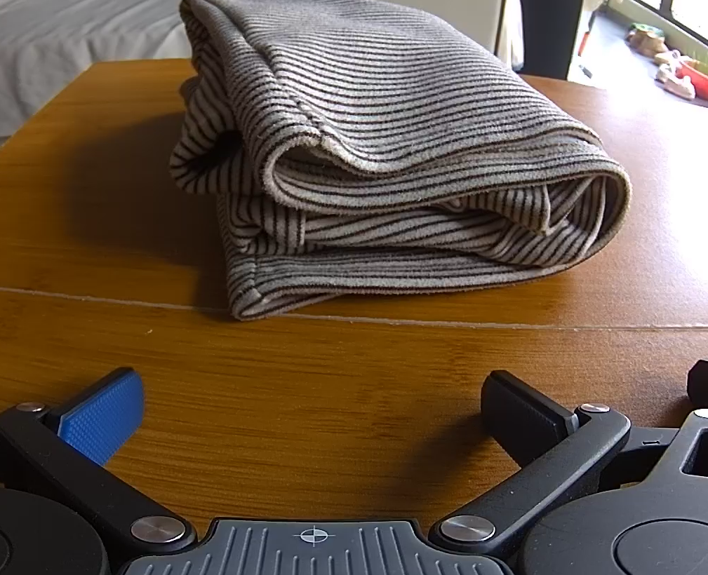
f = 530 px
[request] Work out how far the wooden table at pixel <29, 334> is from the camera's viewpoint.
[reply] ~163 mm
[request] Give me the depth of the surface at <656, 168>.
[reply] ~285 mm
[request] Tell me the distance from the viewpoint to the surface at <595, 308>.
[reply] ~193 mm
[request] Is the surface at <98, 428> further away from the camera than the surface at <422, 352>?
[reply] no
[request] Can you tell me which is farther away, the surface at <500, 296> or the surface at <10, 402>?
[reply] the surface at <500, 296>
